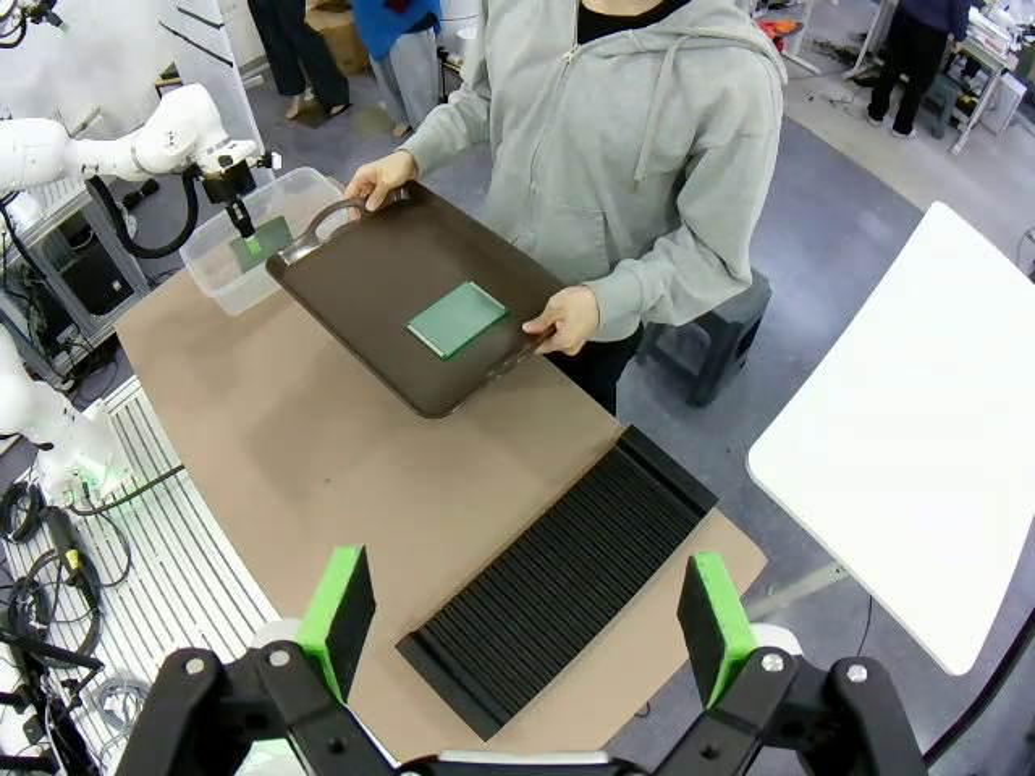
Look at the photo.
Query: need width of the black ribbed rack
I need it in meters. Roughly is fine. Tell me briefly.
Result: Maybe 0.18 meters.
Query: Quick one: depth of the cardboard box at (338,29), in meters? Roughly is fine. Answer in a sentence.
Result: It's about 2.69 meters away.
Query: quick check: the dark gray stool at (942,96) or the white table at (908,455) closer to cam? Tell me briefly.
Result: the white table
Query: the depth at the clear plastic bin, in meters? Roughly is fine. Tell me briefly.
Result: About 1.13 meters from the camera.
